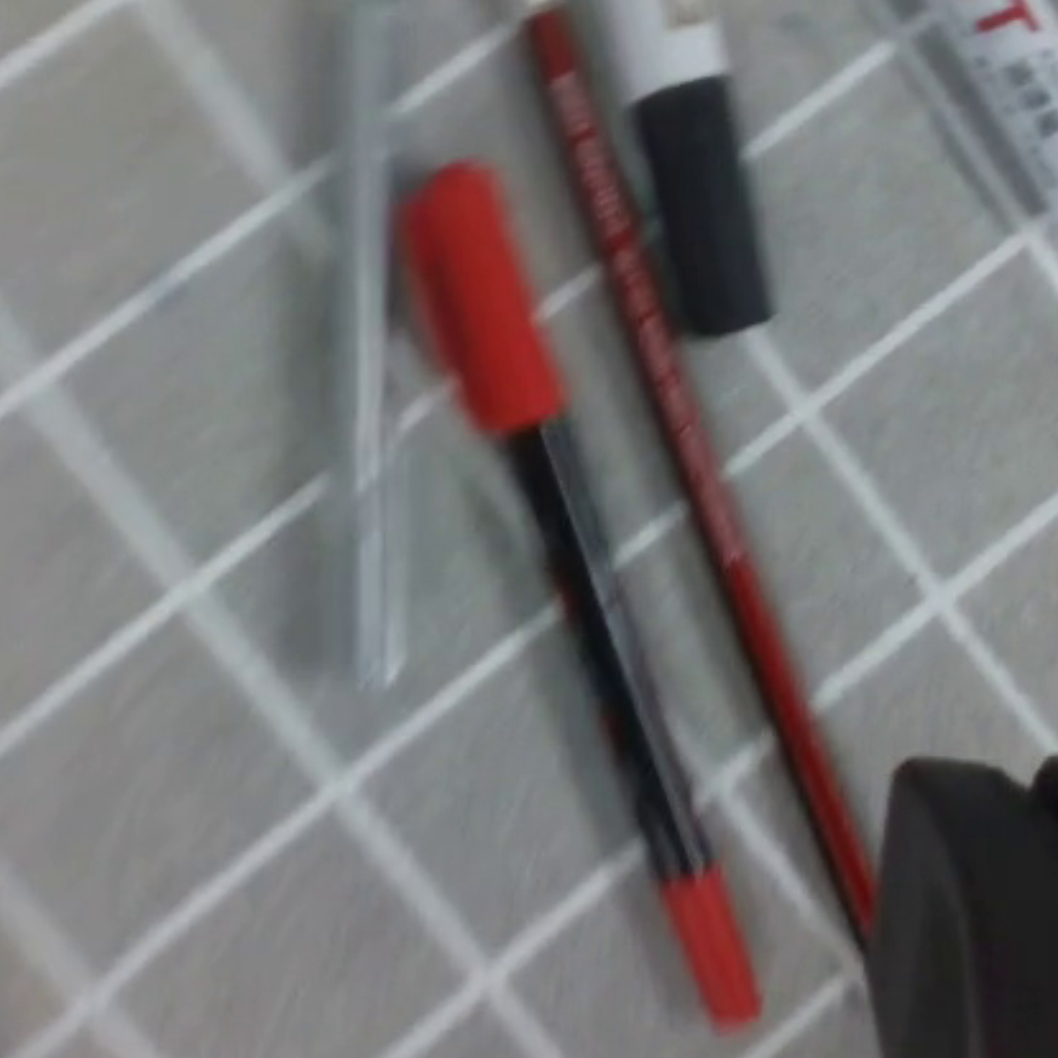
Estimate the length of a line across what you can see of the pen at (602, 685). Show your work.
Physical size ≈ 13.8 cm
Edges: (435, 174), (708, 1010)
Size in the image = √((708 − 435)² + (1010 − 174)²) = 879 px
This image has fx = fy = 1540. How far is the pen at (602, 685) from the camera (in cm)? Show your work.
Depth = focal length × physical size ÷ size in the image = 1540 × 13.8 ÷ 879 = 24.2 cm
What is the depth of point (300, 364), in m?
0.241
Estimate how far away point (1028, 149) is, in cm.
25.0
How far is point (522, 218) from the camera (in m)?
0.246
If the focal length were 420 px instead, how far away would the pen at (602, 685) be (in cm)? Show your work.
Depth = focal length × physical size ÷ size in the image = 420 × 13.8 ÷ 879 = 6.6 cm
